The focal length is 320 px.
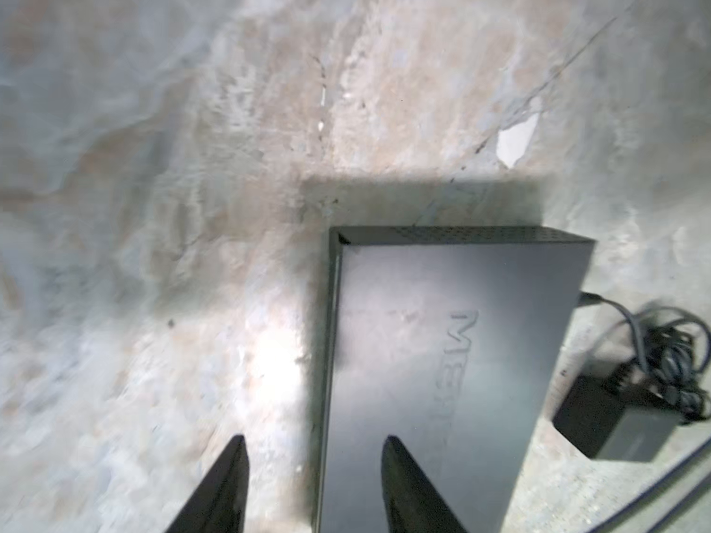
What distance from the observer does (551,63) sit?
0.131m

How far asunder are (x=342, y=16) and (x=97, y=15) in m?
0.071

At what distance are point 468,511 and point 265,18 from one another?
8.42 inches

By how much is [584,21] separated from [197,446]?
0.221 meters

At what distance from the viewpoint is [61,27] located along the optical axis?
77 millimetres

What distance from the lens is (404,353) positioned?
0.120 m

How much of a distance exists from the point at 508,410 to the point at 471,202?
0.087m

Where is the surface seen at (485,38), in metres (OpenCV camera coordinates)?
(0.045, -0.075, 0.119)

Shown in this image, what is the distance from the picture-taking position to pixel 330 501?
0.437ft

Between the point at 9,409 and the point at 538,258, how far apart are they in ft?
0.660

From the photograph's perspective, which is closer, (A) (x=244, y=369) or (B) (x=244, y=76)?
(B) (x=244, y=76)

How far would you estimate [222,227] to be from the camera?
0.354 ft

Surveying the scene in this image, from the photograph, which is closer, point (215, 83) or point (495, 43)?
point (215, 83)

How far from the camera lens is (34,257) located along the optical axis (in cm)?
9.0

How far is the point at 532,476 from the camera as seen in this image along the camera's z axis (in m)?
0.221

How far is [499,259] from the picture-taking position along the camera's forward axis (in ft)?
0.393

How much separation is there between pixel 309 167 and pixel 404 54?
47 mm

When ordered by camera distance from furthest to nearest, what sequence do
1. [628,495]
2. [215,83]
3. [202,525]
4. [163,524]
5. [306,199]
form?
[628,495]
[163,524]
[306,199]
[215,83]
[202,525]

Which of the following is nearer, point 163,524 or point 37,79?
point 37,79

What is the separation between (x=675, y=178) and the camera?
0.172 meters

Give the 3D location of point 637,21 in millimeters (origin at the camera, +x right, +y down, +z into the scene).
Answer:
(106, -88, 138)

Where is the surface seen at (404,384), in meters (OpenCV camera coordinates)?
(0.018, 0.042, 0.125)

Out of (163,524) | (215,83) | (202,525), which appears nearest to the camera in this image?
(202,525)
